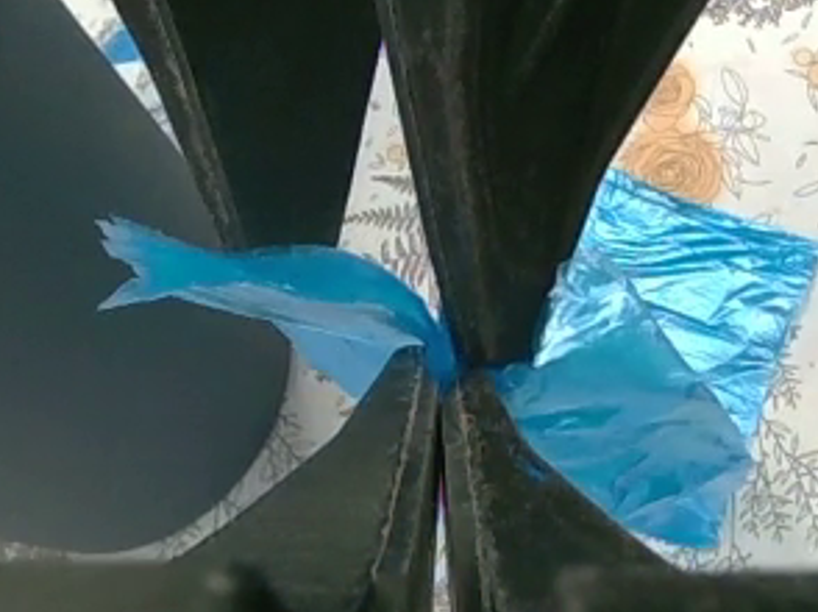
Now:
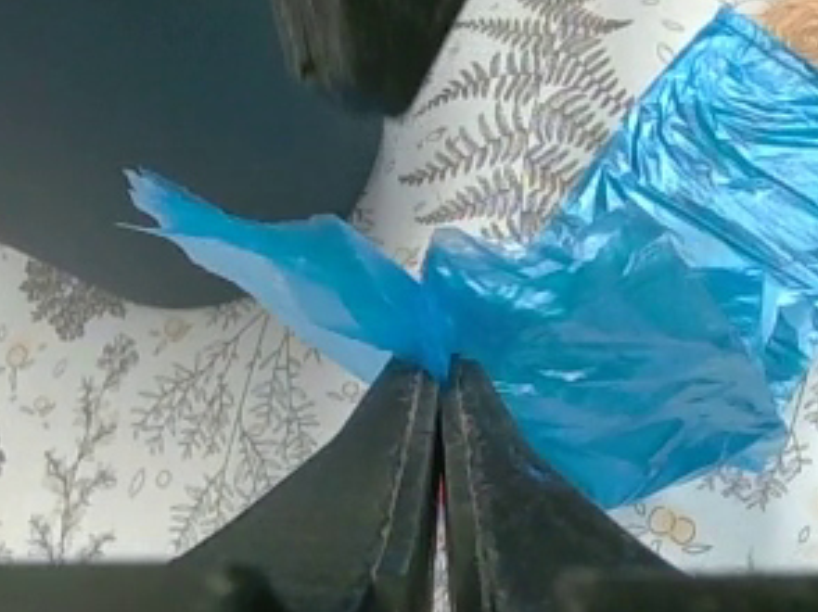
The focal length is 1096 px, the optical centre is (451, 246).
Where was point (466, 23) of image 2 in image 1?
[350, 217]
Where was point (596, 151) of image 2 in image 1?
hidden
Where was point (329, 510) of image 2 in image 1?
on the gripper
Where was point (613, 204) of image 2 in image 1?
hidden
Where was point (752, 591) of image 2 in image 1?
on the gripper
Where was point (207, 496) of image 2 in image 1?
out of view
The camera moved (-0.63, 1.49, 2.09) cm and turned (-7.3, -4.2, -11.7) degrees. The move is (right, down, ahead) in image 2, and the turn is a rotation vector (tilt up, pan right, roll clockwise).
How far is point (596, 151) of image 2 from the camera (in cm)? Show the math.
Same point in image 1: hidden, so can't triangulate
Estimated depth ≈ 43.2 cm
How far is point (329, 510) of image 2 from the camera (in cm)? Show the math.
Same point in image 1: it moves with the camera, so can't triangulate
Estimated depth ≈ 8.9 cm
